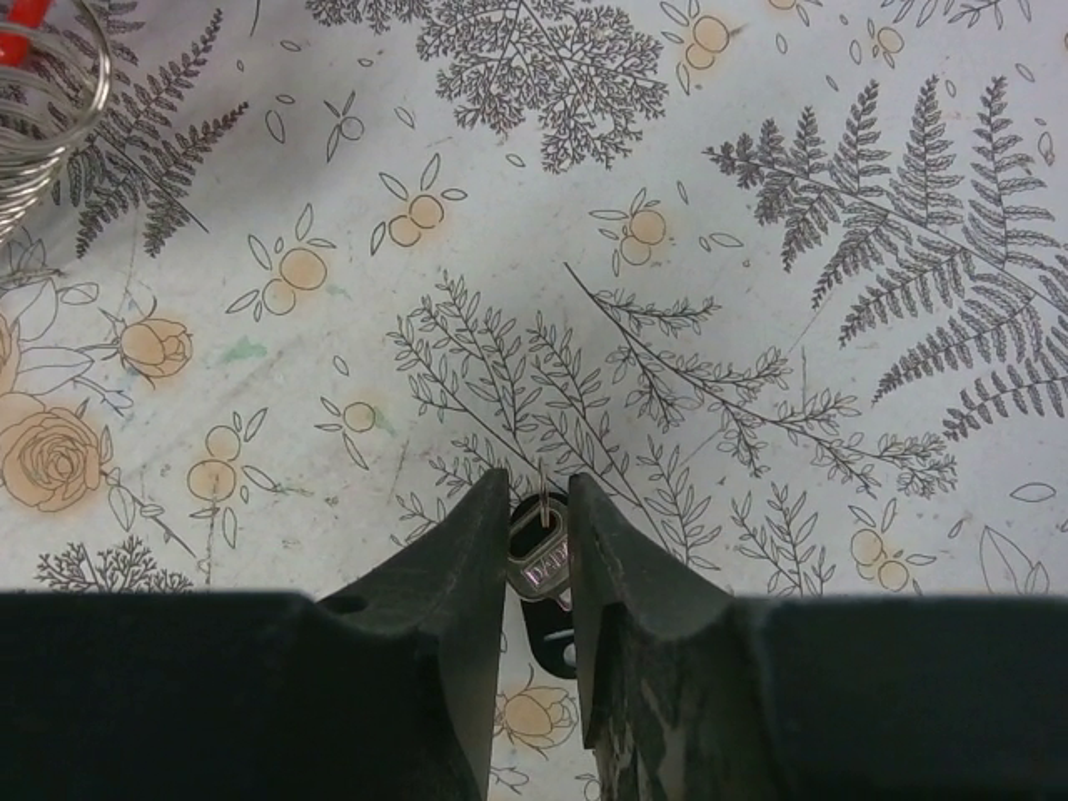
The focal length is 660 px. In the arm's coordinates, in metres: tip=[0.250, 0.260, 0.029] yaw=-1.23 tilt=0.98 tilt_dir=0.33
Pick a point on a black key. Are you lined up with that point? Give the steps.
Black key: pixel (538, 566)
Going straight down, the gripper lands at: (535, 487)
Offset right in the image ≈ 0.000 m
Offset up in the image ≈ -0.020 m
Image right, in the arm's axes = (cos(yaw), sin(yaw)) = (cos(-1.23), sin(-1.23)) = (0.334, -0.942)
Image up, in the arm's axes = (-sin(yaw), cos(yaw)) = (0.942, 0.334)
Move = offset right · image right + offset up · image up = 0.000 · (0.334, -0.942) + (-0.020) · (0.942, 0.334) = (-0.019, -0.007) m
New position = tip + move = (0.250, 0.260) + (-0.019, -0.007) = (0.231, 0.253) m
Length of the move = √((-0.019)² + (-0.007)²) = 0.02025 m
Lined up (within 0.02 m)? 0.02025 ≥ 0.02, so no
